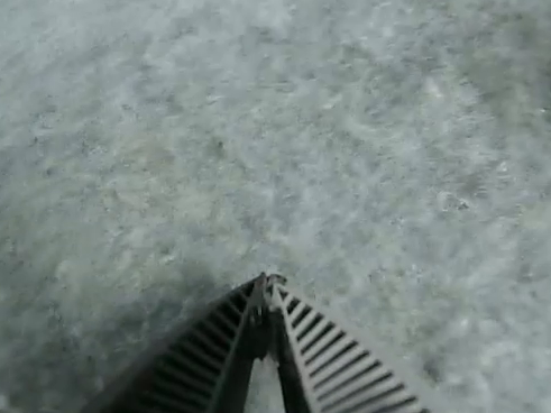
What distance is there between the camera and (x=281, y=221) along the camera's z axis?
16.2 cm

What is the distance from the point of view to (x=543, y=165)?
0.151m

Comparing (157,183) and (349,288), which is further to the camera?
(157,183)

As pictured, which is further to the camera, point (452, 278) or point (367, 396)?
point (452, 278)

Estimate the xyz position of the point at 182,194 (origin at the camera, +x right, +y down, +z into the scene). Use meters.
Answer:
(-0.031, -0.004, 0.172)

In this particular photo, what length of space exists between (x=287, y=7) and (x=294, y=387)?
0.140 metres

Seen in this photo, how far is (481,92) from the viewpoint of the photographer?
16.2 centimetres

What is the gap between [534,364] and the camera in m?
0.135

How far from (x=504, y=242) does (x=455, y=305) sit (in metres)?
0.024

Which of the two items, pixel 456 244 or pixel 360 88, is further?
pixel 360 88

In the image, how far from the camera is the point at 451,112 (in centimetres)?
16.2

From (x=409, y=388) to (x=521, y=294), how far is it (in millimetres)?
72

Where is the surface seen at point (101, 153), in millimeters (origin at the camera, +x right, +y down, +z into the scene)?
(-62, -19, 183)

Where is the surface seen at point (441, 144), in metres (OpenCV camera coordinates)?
(0.053, -0.020, 0.159)

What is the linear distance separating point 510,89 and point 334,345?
10.8cm

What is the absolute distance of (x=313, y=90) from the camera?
6.86 inches

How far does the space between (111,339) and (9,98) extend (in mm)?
104

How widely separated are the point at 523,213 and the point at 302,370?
0.091 metres

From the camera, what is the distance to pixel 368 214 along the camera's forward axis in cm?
15.7

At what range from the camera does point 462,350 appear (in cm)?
13.9

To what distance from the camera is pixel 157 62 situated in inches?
7.50

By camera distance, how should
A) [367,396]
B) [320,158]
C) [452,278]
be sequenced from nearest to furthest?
[367,396]
[452,278]
[320,158]

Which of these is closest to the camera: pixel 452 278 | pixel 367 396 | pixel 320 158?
pixel 367 396
